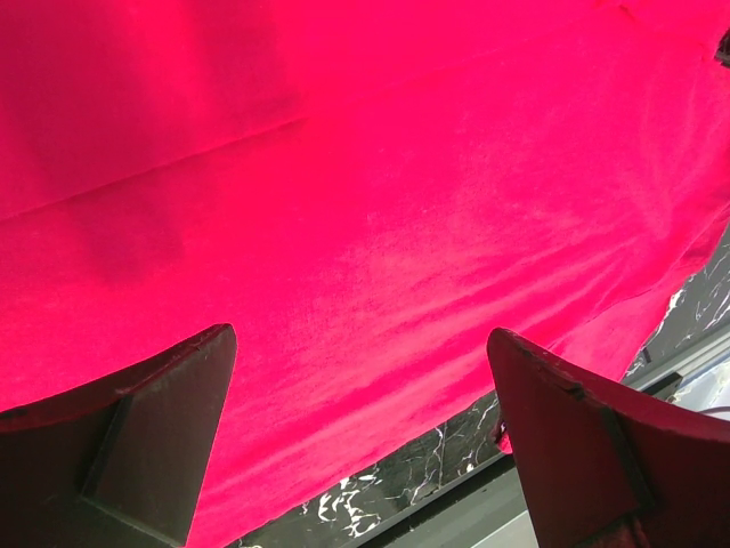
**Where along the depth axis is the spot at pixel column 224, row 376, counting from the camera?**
13.7 cm or so.

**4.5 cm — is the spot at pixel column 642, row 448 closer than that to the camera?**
no

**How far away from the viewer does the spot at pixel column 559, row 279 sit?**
It's roughly 30.0 cm from the lens.

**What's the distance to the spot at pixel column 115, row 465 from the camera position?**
Maybe 7.8 cm.

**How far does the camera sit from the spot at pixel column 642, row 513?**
Somewhere near 6.8 cm.

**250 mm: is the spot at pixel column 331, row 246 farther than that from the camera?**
no

